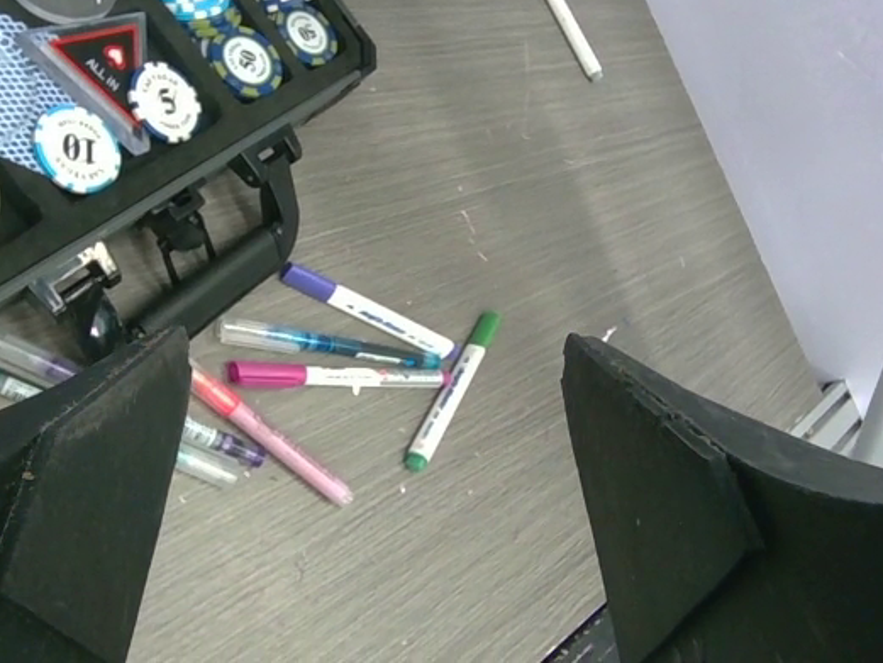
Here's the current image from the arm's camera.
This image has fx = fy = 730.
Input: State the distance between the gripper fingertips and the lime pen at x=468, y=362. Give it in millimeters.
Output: 317 mm
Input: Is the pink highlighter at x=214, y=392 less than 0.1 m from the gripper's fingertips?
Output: no
